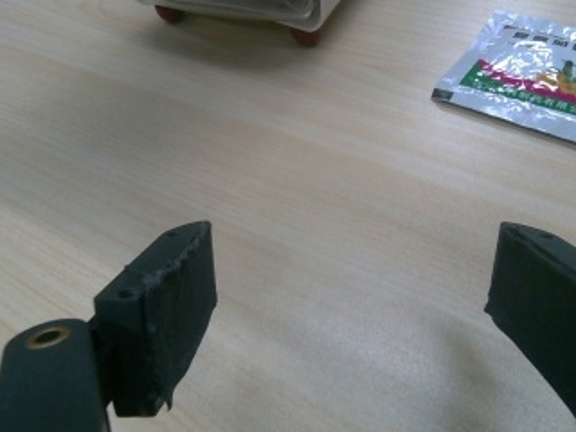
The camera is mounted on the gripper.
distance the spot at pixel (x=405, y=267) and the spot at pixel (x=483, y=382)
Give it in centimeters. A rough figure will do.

4 cm

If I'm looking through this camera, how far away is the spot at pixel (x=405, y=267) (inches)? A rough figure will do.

5 in

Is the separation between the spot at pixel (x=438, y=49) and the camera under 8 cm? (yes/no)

no

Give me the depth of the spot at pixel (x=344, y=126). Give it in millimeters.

172 mm

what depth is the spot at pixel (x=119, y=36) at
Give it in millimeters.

241 mm

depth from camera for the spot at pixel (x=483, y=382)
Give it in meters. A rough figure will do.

0.11 m

